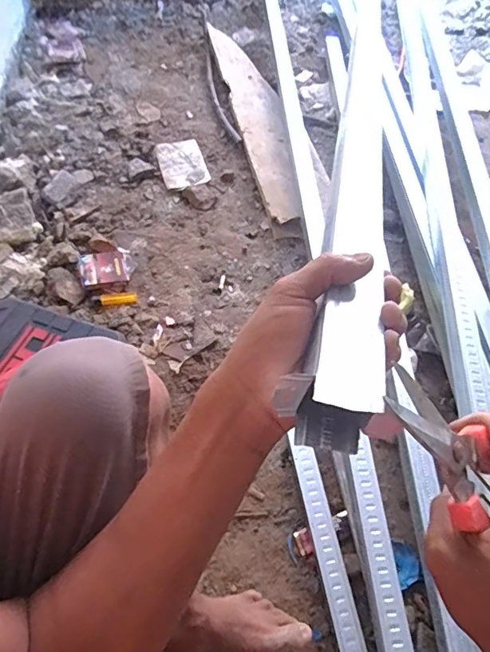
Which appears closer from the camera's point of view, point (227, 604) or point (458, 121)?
point (227, 604)

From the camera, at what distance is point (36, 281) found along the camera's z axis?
883mm

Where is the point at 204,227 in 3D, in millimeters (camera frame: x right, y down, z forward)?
(-85, -209, 1010)

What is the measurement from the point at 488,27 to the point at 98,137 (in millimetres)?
1331

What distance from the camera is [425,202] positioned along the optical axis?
3.201 ft

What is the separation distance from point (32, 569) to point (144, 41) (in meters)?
1.48

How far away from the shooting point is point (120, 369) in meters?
0.32

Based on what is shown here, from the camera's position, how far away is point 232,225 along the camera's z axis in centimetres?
101.5

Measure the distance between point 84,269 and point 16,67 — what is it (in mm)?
707

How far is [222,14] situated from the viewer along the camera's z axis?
1.51 metres

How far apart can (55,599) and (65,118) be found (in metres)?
1.13

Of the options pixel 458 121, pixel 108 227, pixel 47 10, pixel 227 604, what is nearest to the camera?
pixel 227 604

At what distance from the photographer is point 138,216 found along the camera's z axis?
1014mm

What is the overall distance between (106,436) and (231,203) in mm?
827

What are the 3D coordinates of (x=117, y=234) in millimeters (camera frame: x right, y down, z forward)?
(-258, -186, 968)

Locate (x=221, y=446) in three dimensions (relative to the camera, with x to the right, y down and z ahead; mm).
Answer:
(-13, 69, 272)

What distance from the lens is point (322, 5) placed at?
155.8cm

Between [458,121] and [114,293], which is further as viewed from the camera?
[458,121]

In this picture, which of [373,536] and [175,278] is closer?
[373,536]

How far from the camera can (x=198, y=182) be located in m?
1.07

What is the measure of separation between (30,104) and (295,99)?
2.164 ft

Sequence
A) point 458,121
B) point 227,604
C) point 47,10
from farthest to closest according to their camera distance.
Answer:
1. point 47,10
2. point 458,121
3. point 227,604

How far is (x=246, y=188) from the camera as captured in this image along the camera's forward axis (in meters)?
1.08
